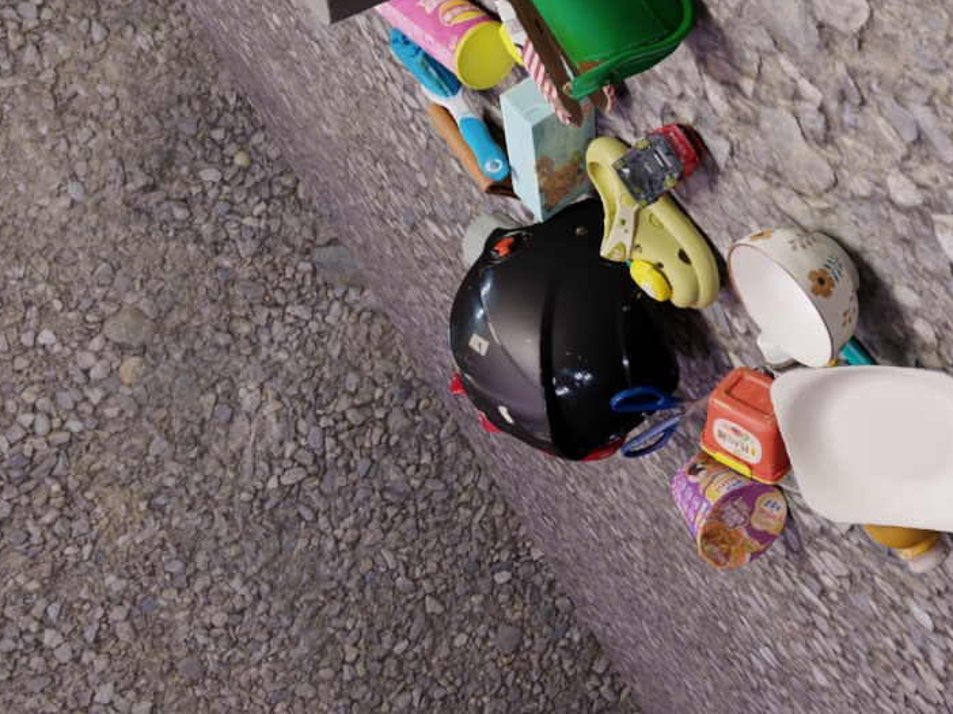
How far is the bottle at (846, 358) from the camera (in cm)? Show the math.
Edges: (864, 346), (779, 487)
True span across the view ≈ 14.6 cm
Span in pixels = √((864 − 779)² + (487 − 346)²) = 165 px
Focal length ≈ 1250 px
Depth = focal length × true span / span in pixels = 1250 × 14.6 / 165 = 110.6 cm
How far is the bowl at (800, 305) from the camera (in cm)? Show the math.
Edges: (786, 226), (786, 363)
True span across the view ≈ 10.4 cm
Span in pixels = 363 − 226 = 137 px
Depth = focal length × true span / span in pixels = 1250 × 10.4 / 137 = 94.9 cm
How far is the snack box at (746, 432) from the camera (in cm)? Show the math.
Edges: (747, 367), (747, 476)
True span across the view ≈ 10.4 cm
Span in pixels = 476 − 367 = 109 px
Depth = focal length × true span / span in pixels = 1250 × 10.4 / 109 = 119.3 cm
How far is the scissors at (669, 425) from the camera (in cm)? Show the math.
Edges: (611, 401), (707, 401)
True span across the view ≈ 9.5 cm
Span in pixels = 707 − 611 = 96 px
Depth = focal length × true span / span in pixels = 1250 × 9.5 / 96 = 123.7 cm
